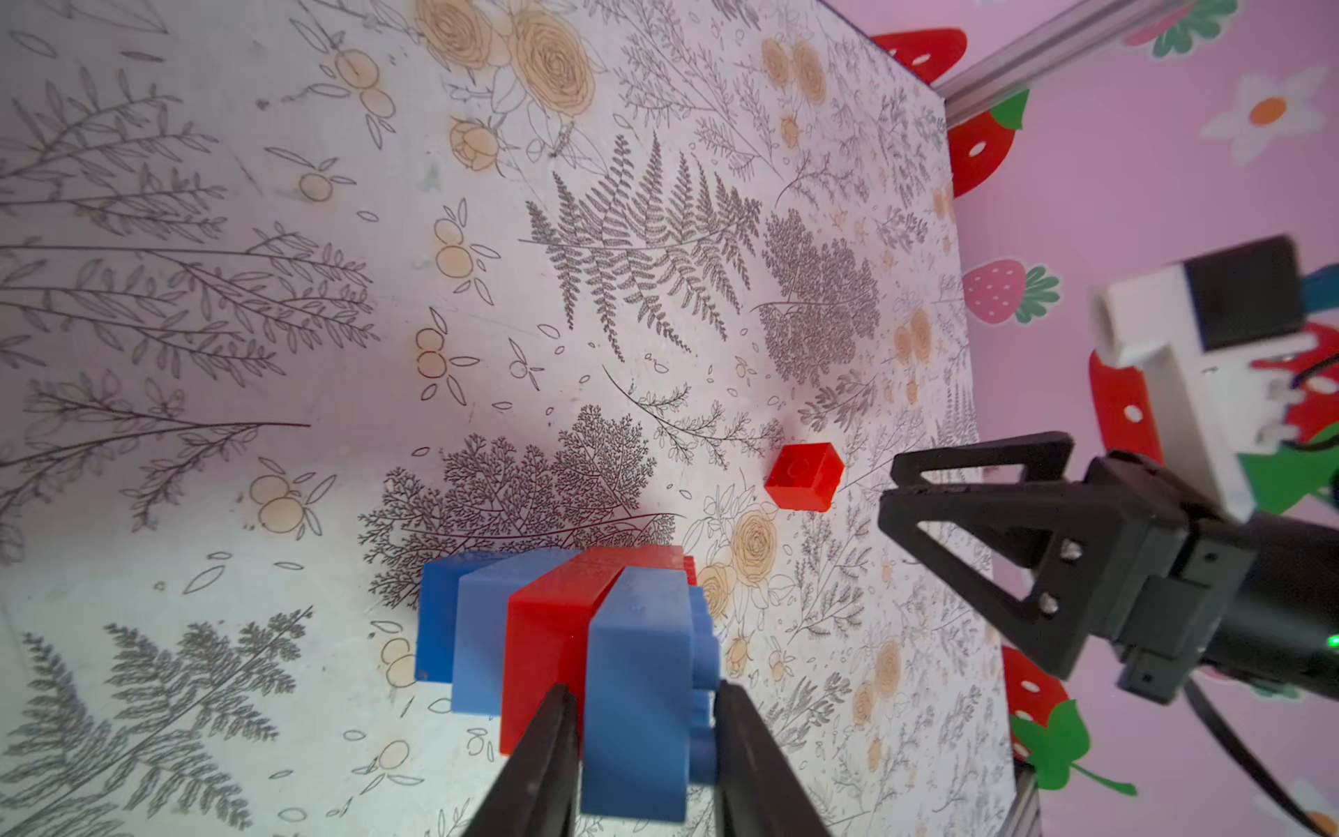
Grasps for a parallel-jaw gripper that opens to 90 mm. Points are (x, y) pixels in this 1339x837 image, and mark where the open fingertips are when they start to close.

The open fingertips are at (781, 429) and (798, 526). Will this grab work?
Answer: Yes

